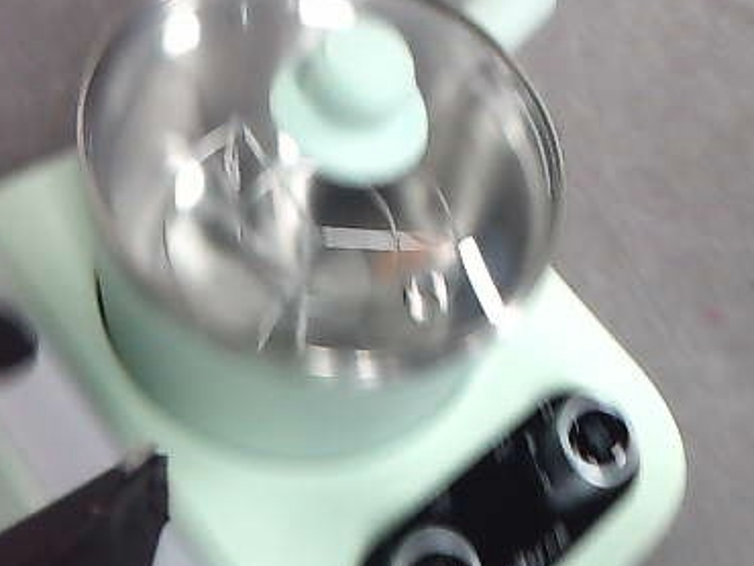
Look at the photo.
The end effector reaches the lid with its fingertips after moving 5.0 centimetres left, 0.1 centimetres up and 16.3 centimetres forward.
